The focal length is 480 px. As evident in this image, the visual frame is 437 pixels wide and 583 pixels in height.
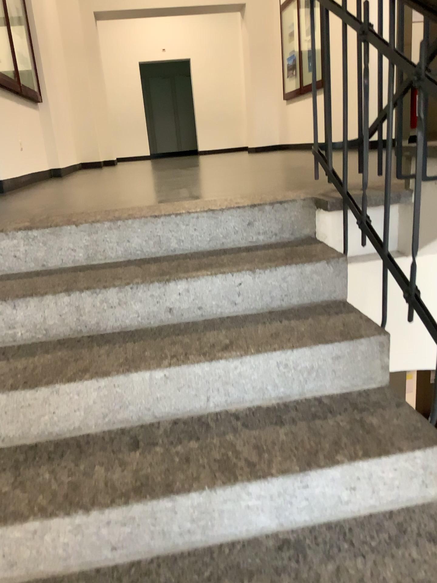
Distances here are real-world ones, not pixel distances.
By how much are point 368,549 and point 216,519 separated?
0.34m

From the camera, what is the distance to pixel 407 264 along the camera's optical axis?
1924 mm

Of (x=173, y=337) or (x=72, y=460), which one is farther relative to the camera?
(x=173, y=337)

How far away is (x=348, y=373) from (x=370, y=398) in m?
0.09

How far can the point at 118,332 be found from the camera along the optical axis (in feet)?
5.12

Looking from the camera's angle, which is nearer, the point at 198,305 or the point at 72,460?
the point at 72,460

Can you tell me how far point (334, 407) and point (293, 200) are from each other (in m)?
0.89

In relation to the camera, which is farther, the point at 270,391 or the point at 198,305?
the point at 198,305

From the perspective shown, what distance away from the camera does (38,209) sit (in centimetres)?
217

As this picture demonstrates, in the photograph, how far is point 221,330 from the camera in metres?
1.51

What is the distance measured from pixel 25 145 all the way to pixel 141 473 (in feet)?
12.3

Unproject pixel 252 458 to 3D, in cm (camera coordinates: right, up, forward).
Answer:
(8, -41, 114)

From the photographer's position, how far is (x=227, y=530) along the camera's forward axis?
112 centimetres

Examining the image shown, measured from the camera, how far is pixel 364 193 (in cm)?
160

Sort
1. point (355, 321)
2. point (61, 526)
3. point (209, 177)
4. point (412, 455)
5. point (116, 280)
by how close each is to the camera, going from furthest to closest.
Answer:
point (209, 177) → point (116, 280) → point (355, 321) → point (412, 455) → point (61, 526)

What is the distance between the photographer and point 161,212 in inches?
72.2

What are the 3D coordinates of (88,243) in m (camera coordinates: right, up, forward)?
(-0.48, 0.15, 1.78)

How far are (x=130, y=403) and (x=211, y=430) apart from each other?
24cm

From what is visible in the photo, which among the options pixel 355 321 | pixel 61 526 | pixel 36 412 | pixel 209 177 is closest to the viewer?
pixel 61 526

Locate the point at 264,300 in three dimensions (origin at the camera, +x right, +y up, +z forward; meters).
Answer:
(0.16, -0.05, 1.61)

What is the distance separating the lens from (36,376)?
130cm

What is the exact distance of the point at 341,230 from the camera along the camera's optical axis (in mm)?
1845

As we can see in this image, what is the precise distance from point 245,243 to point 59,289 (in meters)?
0.71
